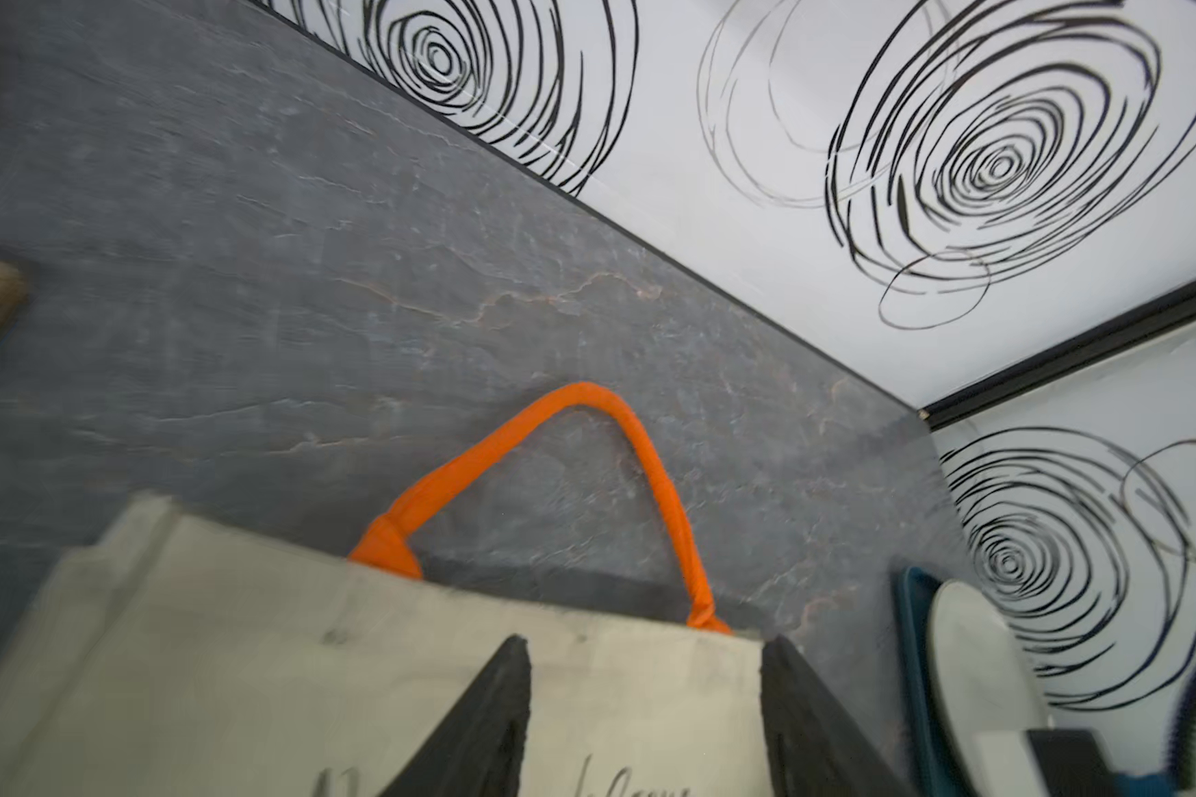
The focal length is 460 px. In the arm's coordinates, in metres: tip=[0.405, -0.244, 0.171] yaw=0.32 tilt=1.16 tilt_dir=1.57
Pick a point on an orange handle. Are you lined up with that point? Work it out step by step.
Orange handle: pixel (381, 550)
Where the gripper would land if lowered vertically: (443, 685)
Gap right in the image ≈ -0.039 m
Gap up in the image ≈ 0.045 m
Image right, in the arm's axes = (cos(yaw), sin(yaw)) = (cos(0.32), sin(0.32)) = (0.949, 0.315)
Image up, in the arm's axes = (-sin(yaw), cos(yaw)) = (-0.315, 0.949)
Move = gap right × image right + gap up × image up = -0.039 × (0.949, 0.315) + 0.045 × (-0.315, 0.949) = (-0.051, 0.030) m
Goal = tip + move = (0.405, -0.244) + (-0.051, 0.030) = (0.354, -0.214) m
Distance to move = √((-0.051)² + 0.030²) = 0.059 m
Lined up (within 0.02 m)? 0.059 ≥ 0.02, so no
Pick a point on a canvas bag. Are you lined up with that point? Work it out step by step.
Canvas bag: pixel (290, 652)
Where the gripper would land if lowered vertically: (443, 685)
Gap right in the image ≈ -0.058 m
Gap up in the image ≈ 0.009 m
Image right, in the arm's axes = (cos(yaw), sin(yaw)) = (cos(0.32), sin(0.32)) = (0.949, 0.315)
Image up, in the arm's axes = (-sin(yaw), cos(yaw)) = (-0.315, 0.949)
Move = gap right × image right + gap up × image up = -0.058 × (0.949, 0.315) + 0.009 × (-0.315, 0.949) = (-0.058, -0.010) m
Goal = tip + move = (0.405, -0.244) + (-0.058, -0.010) = (0.347, -0.254) m
Distance to move = √((-0.058)² + (-0.010)²) = 0.059 m
Lined up (within 0.02 m)? 0.059 ≥ 0.02, so no
